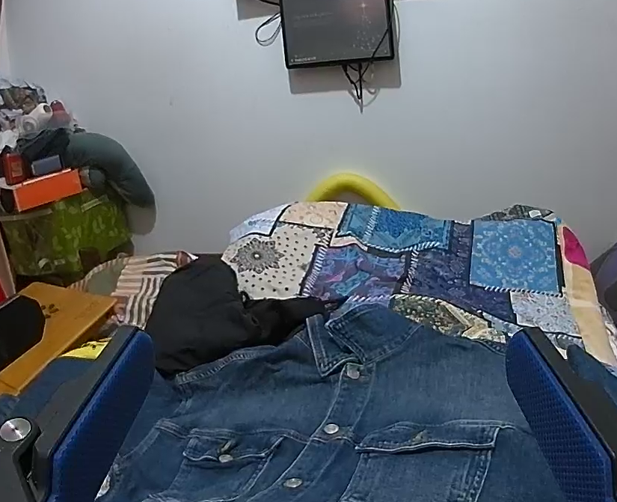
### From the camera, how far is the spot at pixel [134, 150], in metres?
1.898 m

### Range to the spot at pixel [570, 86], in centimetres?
141.9 cm

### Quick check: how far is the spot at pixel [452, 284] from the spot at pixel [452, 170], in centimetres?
91.3 cm

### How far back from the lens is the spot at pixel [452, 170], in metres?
1.648 m

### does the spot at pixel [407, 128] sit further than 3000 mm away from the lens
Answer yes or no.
No

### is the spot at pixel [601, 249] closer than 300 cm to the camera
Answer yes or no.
Yes

